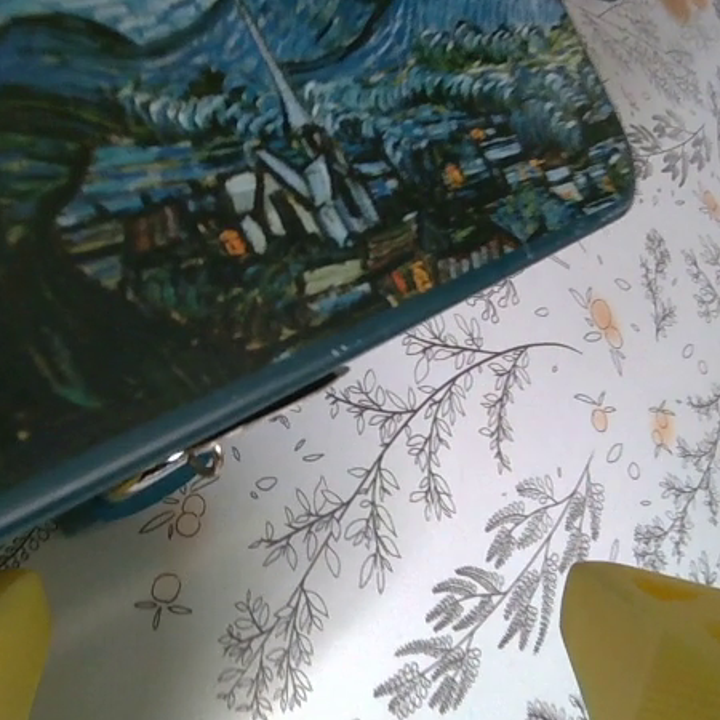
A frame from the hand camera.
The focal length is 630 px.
How far is it from the fingertips to the painted box @ (258, 159), in cm? Number only.
6.4
